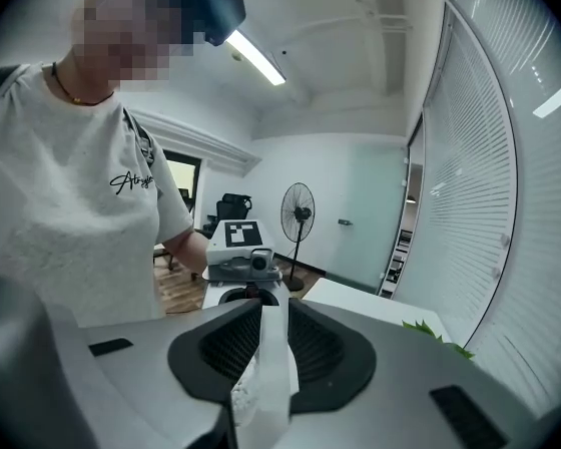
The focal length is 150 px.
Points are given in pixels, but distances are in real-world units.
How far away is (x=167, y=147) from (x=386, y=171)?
3.406m

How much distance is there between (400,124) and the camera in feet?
5.664

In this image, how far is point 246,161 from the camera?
10.797 ft

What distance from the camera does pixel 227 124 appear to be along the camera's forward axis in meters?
2.595

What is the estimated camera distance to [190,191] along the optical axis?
2702 millimetres

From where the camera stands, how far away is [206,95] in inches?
80.33

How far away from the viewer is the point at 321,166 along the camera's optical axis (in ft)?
7.908

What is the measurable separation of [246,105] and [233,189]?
191.4 centimetres

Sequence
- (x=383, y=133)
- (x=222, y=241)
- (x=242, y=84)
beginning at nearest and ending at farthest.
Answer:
1. (x=222, y=241)
2. (x=383, y=133)
3. (x=242, y=84)

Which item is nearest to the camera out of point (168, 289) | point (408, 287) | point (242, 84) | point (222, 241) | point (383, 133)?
point (222, 241)

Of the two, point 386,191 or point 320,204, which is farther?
point 320,204

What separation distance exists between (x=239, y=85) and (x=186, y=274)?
335.8cm

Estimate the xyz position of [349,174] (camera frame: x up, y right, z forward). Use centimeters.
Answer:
(76.2, 105.7, 217.7)

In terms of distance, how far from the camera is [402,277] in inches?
44.31

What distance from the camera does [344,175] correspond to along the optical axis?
2217 millimetres

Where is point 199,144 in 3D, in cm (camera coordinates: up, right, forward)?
(139.3, -139.8, 228.5)

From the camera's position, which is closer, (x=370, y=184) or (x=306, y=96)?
(x=370, y=184)

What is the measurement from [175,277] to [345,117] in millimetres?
3514

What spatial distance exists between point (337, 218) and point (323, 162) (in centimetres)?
95.7

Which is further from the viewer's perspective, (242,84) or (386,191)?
(242,84)

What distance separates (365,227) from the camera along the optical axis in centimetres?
209.4

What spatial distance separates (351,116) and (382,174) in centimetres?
112.9

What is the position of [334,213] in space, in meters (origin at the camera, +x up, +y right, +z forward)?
(0.166, 0.847, 2.334)
